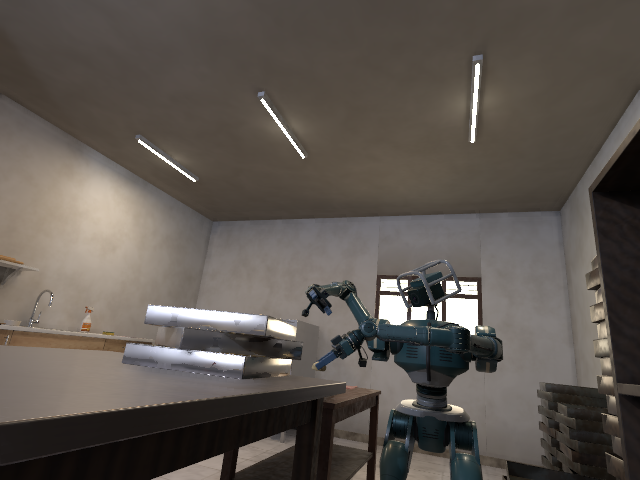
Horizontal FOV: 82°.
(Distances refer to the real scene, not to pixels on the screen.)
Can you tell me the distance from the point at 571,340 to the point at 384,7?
3889mm

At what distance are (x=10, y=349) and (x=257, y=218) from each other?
4.623 metres

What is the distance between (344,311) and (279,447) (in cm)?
183.1

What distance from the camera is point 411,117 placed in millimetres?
3053

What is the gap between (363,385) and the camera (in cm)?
456.4

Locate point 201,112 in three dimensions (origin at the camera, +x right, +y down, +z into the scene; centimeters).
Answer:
(-106.6, -114.7, 328.6)

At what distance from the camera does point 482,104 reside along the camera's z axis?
2.817m

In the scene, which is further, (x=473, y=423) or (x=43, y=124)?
(x=43, y=124)

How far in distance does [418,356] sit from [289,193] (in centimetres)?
358.3

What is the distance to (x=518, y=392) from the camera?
13.141 feet

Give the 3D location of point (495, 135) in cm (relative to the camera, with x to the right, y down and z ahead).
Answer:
(152.1, -90.6, 316.8)

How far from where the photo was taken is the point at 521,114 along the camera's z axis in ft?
9.449

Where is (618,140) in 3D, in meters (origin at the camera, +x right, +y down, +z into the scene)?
(2.324, -0.775, 2.845)

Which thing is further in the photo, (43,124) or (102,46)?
(43,124)

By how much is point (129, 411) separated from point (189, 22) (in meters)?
2.569

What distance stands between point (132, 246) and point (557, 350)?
5.157 m

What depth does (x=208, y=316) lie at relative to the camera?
1.201 metres

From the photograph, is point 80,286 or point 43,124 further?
point 80,286

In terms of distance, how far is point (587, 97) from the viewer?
2.637 metres

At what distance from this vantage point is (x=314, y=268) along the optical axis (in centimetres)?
529.4

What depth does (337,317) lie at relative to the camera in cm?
495.0

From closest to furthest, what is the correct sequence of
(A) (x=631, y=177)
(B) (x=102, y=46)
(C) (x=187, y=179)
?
(A) (x=631, y=177), (B) (x=102, y=46), (C) (x=187, y=179)

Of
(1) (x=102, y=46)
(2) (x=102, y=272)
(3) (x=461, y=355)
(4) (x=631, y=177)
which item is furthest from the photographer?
(2) (x=102, y=272)
